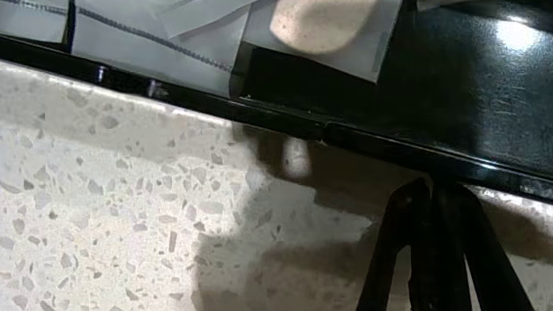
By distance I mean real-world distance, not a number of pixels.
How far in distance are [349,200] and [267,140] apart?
0.029 metres

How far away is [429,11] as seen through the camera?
15.3cm

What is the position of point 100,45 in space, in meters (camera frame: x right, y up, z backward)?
(-0.046, 0.029, -0.170)

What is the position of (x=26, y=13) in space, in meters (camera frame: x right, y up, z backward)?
(-0.065, 0.037, -0.174)

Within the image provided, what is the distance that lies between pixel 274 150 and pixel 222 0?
42 mm

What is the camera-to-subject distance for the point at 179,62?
166 millimetres

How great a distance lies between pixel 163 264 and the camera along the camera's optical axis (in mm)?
178

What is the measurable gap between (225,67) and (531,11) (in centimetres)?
8.3

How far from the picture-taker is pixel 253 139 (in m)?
0.173

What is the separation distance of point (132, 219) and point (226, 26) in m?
0.063

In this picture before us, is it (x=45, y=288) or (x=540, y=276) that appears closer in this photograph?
(x=540, y=276)

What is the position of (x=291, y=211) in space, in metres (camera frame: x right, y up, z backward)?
(0.005, -0.016, -0.169)

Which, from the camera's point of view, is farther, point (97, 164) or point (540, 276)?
point (97, 164)

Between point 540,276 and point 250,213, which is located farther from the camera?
point 250,213

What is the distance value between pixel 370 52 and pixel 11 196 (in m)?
0.116

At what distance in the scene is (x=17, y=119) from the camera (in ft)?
0.625

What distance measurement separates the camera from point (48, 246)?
0.187m

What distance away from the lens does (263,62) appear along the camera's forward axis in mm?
164

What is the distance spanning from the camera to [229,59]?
0.543ft

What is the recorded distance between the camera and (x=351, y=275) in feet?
0.539

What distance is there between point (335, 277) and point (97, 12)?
9.6cm
